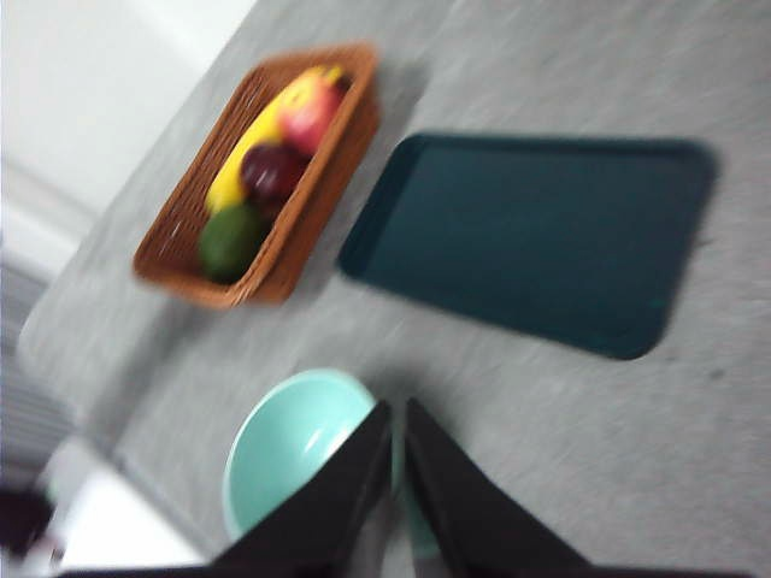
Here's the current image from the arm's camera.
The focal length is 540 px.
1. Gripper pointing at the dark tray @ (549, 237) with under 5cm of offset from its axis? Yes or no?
no
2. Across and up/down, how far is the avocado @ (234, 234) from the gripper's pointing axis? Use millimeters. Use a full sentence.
To line the gripper up with the avocado @ (234, 234) in its own frame, it should move 143mm left and 58mm down.
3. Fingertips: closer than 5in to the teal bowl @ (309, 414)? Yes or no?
no
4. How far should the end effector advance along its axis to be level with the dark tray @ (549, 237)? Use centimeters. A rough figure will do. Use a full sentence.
The gripper's remaining advance to be level with the dark tray @ (549, 237) is 27cm.
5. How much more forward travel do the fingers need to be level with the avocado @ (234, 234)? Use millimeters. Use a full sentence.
The remaining forward travel before the fingers are even with the avocado @ (234, 234) is 363mm.
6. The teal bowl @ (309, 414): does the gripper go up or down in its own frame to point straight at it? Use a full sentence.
To aim directly at the teal bowl @ (309, 414), the end effector must shift, in its own frame, down.
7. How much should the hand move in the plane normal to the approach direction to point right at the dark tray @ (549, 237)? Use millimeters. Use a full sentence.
Aligning the claw with the dark tray @ (549, 237) in gripper coordinates takes 110mm right and 35mm down.
